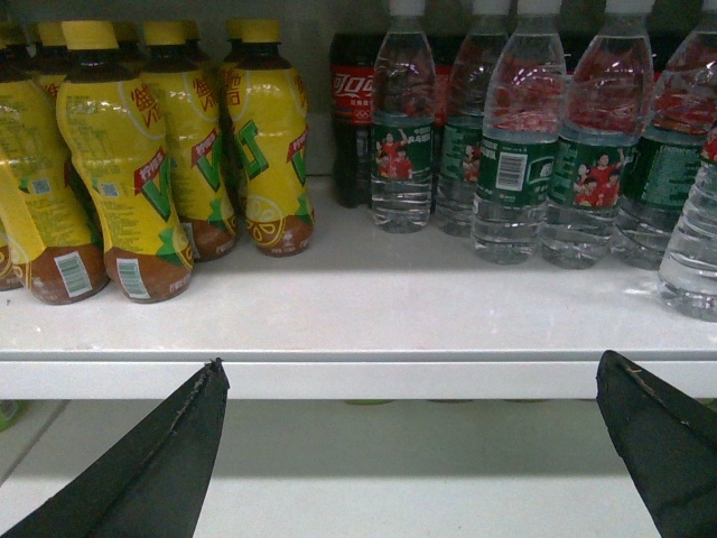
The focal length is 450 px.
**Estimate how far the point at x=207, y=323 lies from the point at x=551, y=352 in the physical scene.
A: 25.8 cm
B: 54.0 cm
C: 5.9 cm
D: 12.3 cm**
A: 25.8 cm

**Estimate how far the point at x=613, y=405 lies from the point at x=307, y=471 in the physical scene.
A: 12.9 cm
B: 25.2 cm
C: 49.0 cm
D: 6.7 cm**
C: 49.0 cm

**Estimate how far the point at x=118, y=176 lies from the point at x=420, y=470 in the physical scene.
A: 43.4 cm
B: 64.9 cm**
A: 43.4 cm

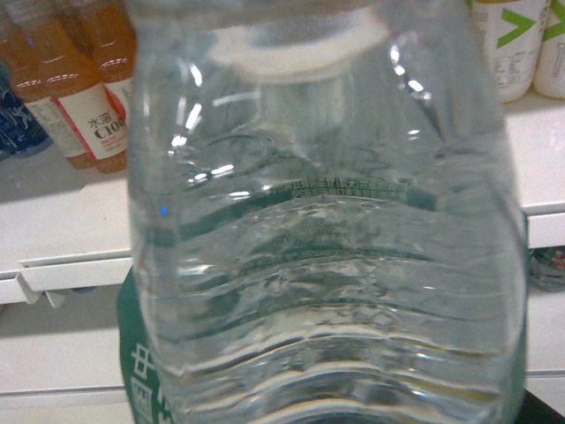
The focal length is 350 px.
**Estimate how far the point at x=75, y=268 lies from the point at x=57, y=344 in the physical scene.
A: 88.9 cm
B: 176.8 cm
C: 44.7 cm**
C: 44.7 cm

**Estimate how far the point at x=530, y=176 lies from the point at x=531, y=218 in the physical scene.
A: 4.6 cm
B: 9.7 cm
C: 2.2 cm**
A: 4.6 cm

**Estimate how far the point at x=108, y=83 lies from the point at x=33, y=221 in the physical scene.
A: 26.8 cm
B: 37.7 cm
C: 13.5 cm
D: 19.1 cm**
D: 19.1 cm

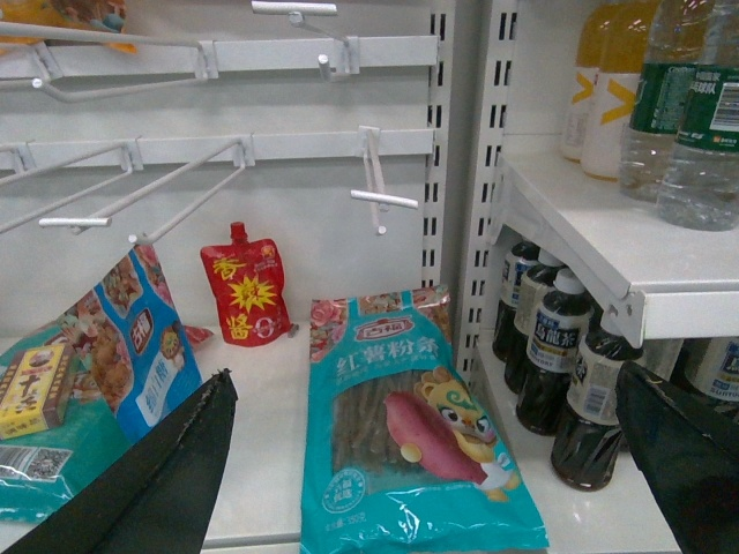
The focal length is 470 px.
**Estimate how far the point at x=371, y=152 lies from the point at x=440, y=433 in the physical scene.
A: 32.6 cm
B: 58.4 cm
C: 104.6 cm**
A: 32.6 cm

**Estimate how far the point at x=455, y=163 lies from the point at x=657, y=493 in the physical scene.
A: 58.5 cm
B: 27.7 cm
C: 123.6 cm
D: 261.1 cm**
A: 58.5 cm

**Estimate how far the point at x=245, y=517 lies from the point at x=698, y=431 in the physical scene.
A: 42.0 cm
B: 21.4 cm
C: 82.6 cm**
A: 42.0 cm

